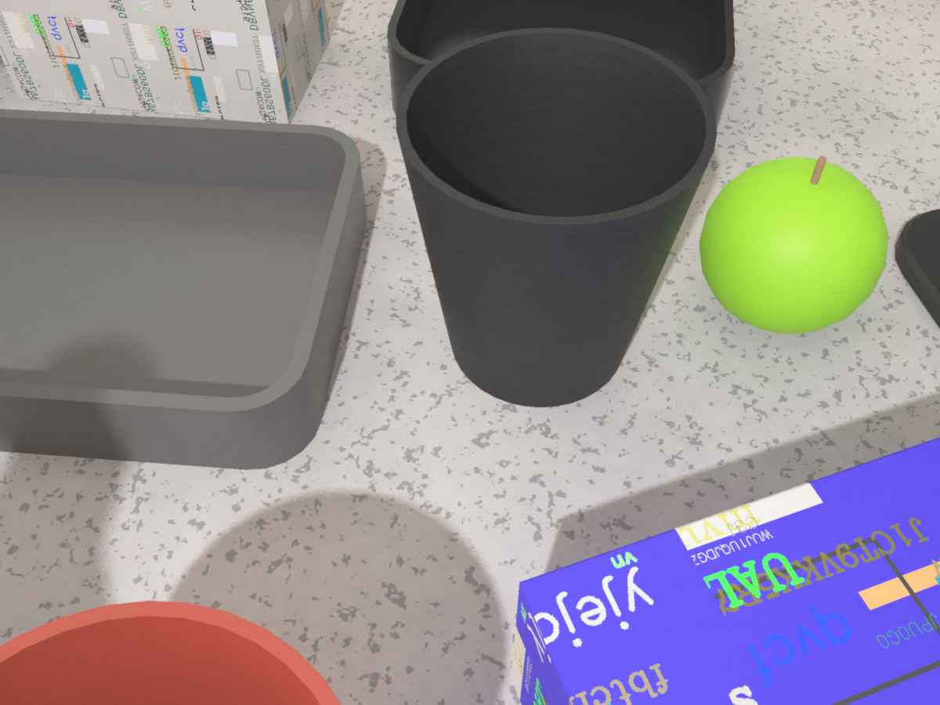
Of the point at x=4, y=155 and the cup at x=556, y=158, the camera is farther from the point at x=4, y=155.
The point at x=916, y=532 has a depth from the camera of 21.9 centimeters.
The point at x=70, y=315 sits 34.4 centimeters from the camera.
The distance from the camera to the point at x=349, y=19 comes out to 47.6 centimeters.
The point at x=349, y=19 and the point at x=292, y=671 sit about 38.8 centimeters from each other.
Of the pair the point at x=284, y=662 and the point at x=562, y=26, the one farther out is the point at x=562, y=26.
